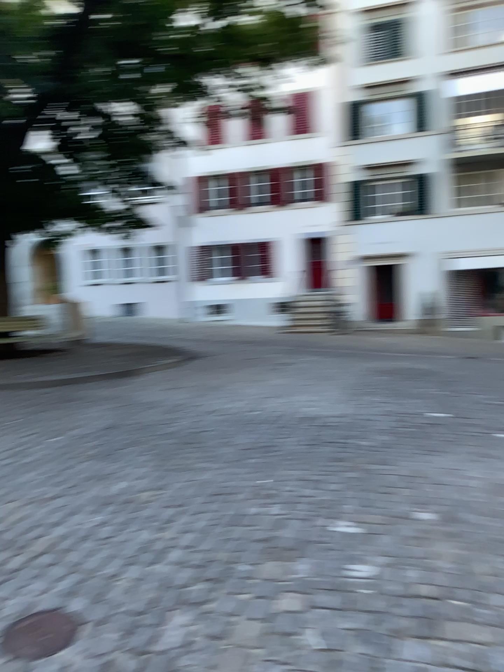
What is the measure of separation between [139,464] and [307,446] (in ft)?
4.48

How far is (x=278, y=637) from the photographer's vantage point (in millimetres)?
2098

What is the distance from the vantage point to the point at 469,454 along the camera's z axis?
4344 millimetres

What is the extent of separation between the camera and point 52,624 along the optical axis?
2.20m

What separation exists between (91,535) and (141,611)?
82 cm

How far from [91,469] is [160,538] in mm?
1334

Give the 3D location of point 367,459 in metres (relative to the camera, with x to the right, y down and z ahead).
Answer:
(0.88, 0.99, 4.22)

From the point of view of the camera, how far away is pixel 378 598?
91.9 inches

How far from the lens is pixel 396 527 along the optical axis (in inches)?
119

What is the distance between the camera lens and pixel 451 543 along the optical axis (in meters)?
2.83

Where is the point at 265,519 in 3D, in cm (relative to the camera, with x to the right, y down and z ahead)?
(8, 108, 314)

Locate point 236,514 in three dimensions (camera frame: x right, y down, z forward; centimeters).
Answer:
(-8, 108, 322)

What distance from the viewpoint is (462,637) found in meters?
2.08

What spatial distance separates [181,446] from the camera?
466cm

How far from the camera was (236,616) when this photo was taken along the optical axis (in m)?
2.23
